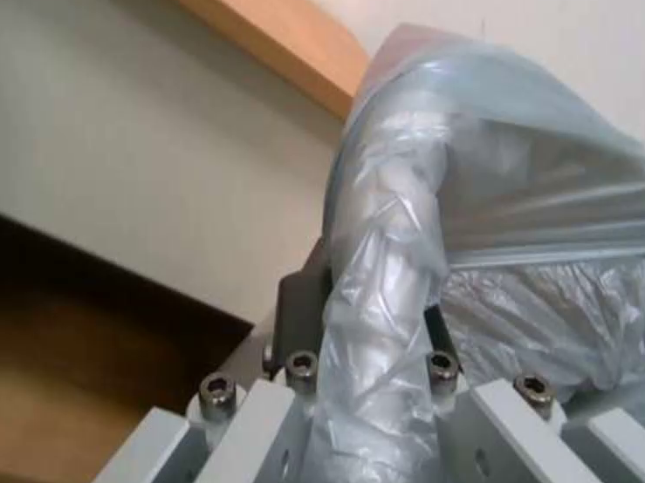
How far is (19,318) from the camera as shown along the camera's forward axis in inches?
18.40

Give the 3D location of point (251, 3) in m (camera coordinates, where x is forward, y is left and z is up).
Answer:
(0.276, 0.046, 0.116)

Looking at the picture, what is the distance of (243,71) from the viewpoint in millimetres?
253

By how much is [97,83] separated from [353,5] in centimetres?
41.2

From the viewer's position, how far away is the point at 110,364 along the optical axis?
50.0 cm

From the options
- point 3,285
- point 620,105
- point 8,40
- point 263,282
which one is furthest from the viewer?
point 620,105

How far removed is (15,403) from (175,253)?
0.853 ft

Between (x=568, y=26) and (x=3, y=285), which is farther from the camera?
(x=568, y=26)

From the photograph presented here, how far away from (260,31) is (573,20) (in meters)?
0.598

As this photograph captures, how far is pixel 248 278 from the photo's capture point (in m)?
0.322

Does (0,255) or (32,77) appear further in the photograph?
(0,255)

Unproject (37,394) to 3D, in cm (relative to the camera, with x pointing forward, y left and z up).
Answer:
(42.9, 30.0, -12.1)

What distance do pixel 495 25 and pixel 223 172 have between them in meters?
0.507

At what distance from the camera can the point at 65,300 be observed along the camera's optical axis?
0.516 metres

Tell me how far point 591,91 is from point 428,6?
310 mm

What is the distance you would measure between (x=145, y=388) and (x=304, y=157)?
0.349 metres

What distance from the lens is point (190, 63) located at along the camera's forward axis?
0.248 m

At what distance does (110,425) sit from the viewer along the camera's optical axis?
45.5 cm

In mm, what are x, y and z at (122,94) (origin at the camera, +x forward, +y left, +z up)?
(249, 119, 66)

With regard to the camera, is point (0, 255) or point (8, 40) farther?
point (0, 255)

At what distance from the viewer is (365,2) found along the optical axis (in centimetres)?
58.0

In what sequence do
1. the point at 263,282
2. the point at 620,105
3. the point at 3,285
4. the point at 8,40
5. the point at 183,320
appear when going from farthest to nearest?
the point at 620,105
the point at 183,320
the point at 3,285
the point at 263,282
the point at 8,40

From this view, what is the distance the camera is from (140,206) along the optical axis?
28.1 centimetres
